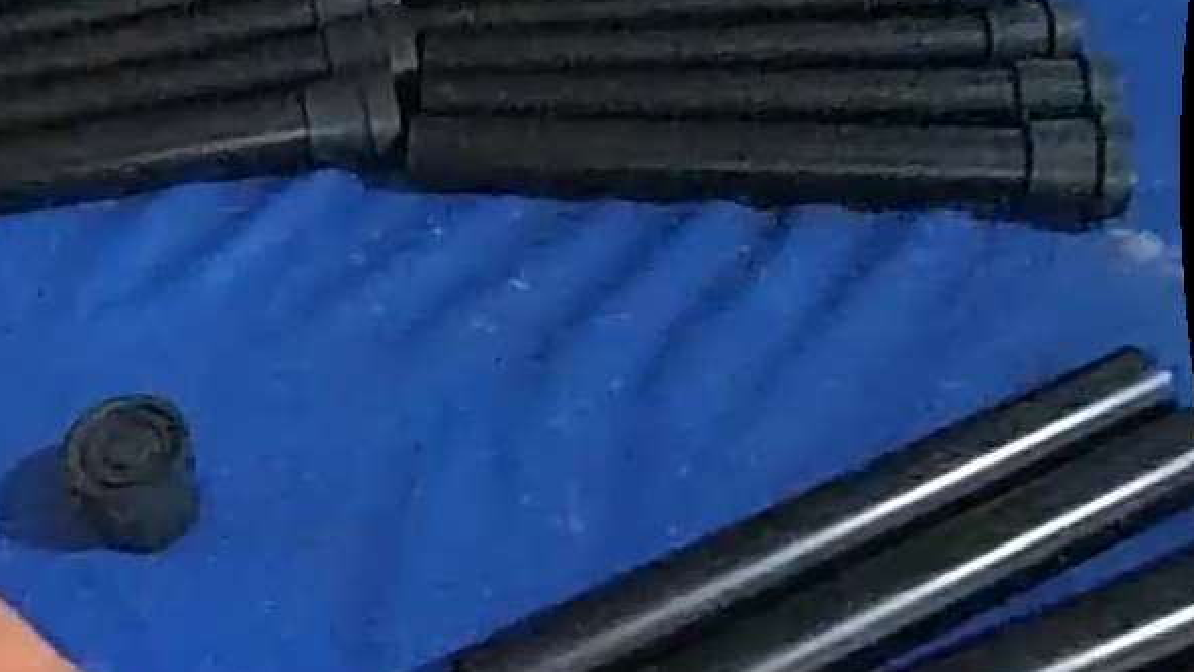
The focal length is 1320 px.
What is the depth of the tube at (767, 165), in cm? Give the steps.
Opposite edges: (406, 170), (1132, 170)
Physical span ≈ 25.6 cm
Span in the image = 1132 − 406 = 726 px
Depth = focal length × physical span / span in the image = 1320 × 25.6 / 726 = 46.5 cm
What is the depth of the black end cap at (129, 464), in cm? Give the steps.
Opposite edges: (135, 393), (136, 554)
Physical span ≈ 4.6 cm
Span in the image = √((136 − 135)² + (554 − 393)²) = 161 px
Depth = focal length × physical span / span in the image = 1320 × 4.6 / 161 = 37.7 cm
